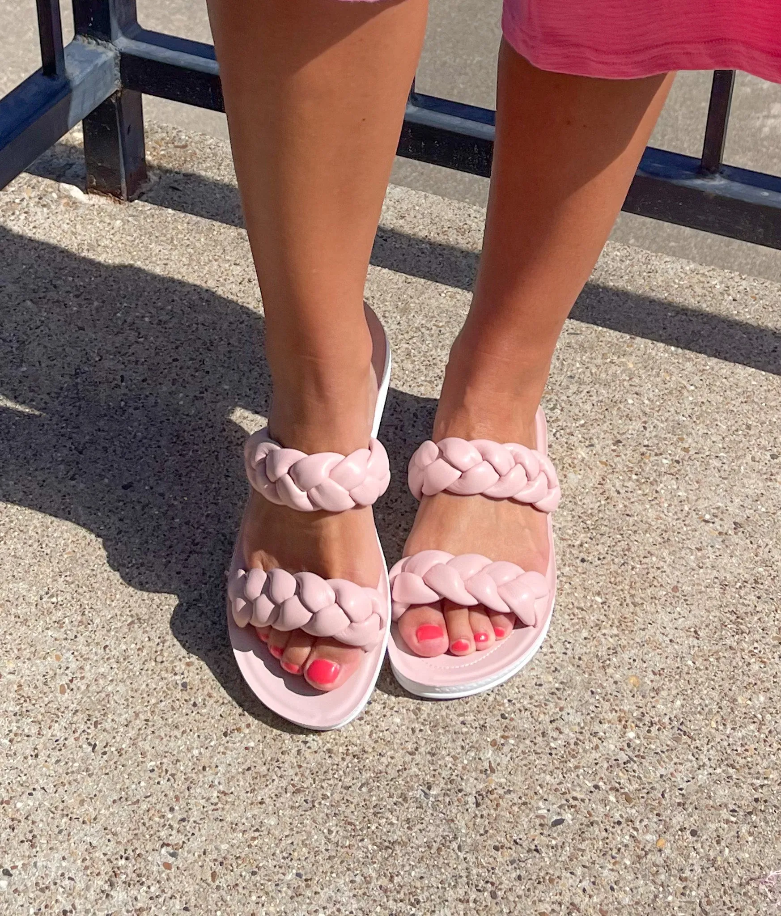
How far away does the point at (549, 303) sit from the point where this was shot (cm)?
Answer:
about 93.6 cm
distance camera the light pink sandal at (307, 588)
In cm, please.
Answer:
about 91.8 cm
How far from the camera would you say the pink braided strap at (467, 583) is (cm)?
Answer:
about 93.9 cm
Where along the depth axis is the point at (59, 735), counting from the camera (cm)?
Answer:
about 90.5 cm
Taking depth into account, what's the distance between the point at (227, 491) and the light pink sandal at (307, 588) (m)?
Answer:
about 0.157 m
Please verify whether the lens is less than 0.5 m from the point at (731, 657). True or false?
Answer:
false
